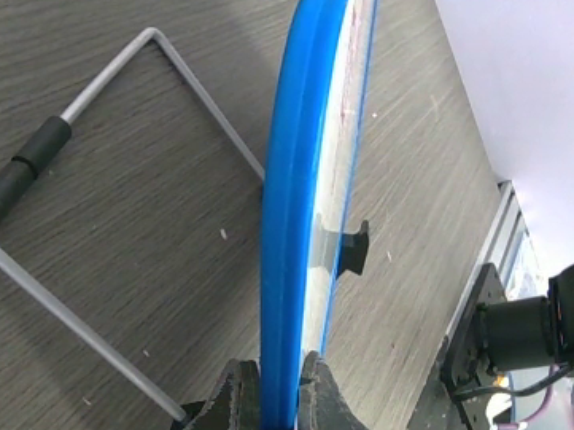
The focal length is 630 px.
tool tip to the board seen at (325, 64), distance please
7.8 centimeters
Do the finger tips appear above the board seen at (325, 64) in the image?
no
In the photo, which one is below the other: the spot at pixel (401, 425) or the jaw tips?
the spot at pixel (401, 425)
